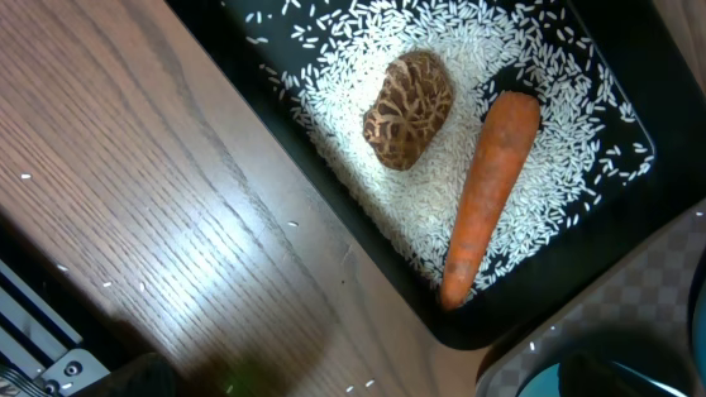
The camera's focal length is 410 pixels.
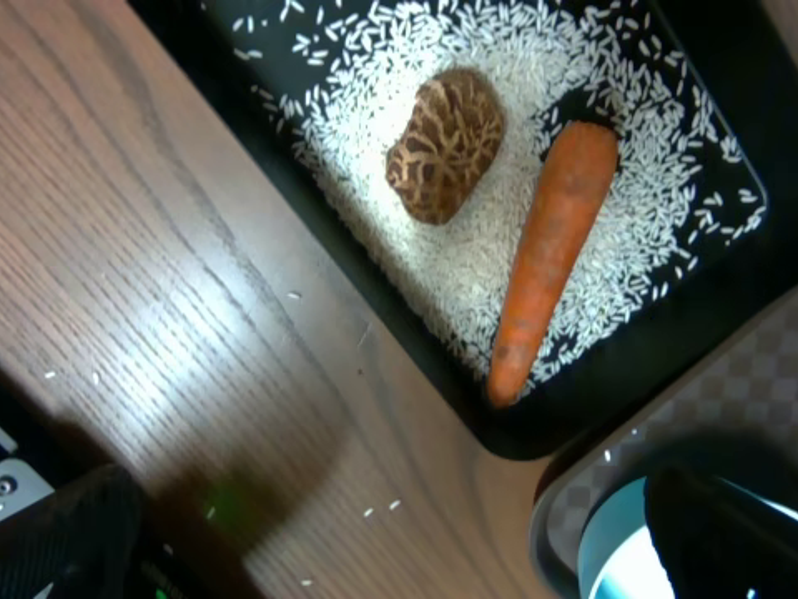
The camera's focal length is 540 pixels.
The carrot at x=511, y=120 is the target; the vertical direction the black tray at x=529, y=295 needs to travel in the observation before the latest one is up.
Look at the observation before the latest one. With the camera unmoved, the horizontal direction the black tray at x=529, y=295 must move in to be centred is left.
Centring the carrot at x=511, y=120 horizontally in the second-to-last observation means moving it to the left.
